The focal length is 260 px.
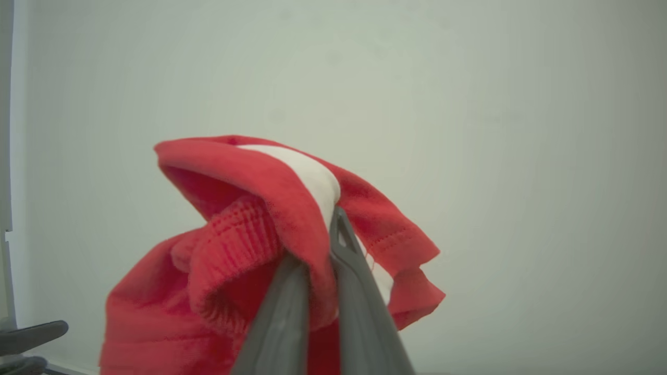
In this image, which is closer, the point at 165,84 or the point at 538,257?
the point at 538,257

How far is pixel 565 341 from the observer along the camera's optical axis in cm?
54.2

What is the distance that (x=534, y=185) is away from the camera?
52.9 cm

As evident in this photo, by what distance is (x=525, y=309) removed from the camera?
552 mm

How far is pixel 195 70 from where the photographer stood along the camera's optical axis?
0.627 m

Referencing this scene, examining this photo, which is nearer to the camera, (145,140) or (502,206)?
(502,206)

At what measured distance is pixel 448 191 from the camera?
22.04 inches

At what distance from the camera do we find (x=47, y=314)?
79.6 cm

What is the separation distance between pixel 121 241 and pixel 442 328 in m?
0.888

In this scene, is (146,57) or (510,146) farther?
(146,57)

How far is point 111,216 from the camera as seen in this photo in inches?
28.11

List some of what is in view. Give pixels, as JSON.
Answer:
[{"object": "cloth", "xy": [234, 208]}]

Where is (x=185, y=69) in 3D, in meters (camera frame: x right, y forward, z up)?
(-0.366, 0.631, 0.344)

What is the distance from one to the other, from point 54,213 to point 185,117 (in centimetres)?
55.0

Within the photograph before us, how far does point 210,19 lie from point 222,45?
0.074 metres

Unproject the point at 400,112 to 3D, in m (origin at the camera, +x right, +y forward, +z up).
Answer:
(0.150, 0.561, 0.208)

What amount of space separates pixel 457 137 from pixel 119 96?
0.866 metres

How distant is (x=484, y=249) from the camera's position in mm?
558
